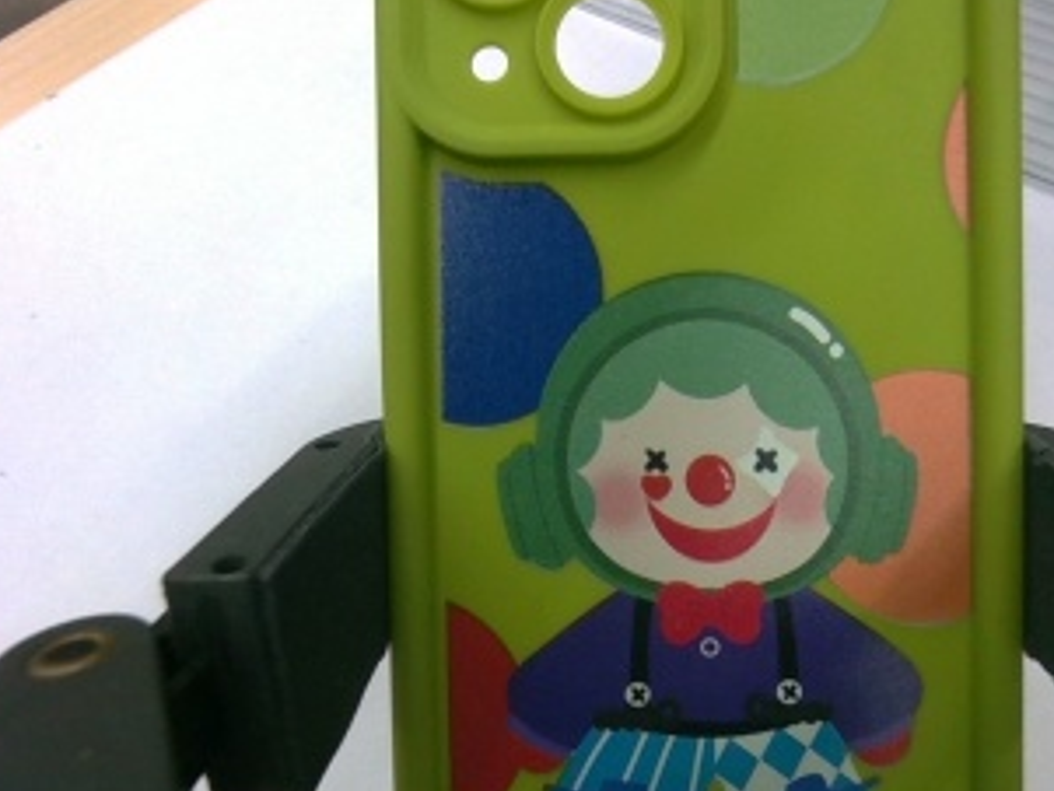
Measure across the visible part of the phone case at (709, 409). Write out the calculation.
Real size ~ 6.7 cm
Edges: (386, 409), (1017, 409)
Size in the image = 1017 - 386 = 631 px
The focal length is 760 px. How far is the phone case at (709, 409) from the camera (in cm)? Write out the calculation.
Distance from the camera = focal length * real size / size in the image = 760 * 6.7 / 631 = 8.1 cm
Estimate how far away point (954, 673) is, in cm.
8.3
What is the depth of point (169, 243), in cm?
25.3
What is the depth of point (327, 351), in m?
0.228
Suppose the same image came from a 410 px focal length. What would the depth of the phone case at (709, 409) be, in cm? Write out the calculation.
Distance from the camera = focal length * real size / size in the image = 410 * 6.7 / 631 = 4.4 cm
